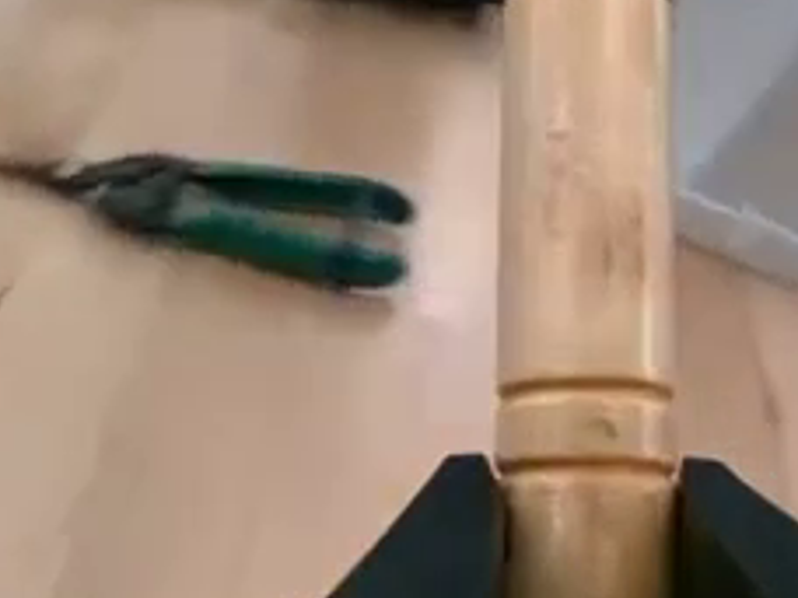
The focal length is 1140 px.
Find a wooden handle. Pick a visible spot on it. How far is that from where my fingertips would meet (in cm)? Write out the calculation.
Where the fingertips would meet: pixel (595, 513), depth: about 10.9 cm
Wooden handle: pixel (586, 250), depth: about 10.5 cm
Ahead = object depth - fingertip depth = 10.5 - 10.9 = -0.4 cm
Right of the fingertips: about -0.1 cm
Down from the fingertips: about -2.5 cm
Distance = sqrt(ahead^2 + right^2 + down^2) = sqrt((-0.4)^2 + (-0.1)^2 + (-2.5)^2) = 2.5 cm
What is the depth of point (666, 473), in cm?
10.2
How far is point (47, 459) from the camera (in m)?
0.345
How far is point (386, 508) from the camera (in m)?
0.363
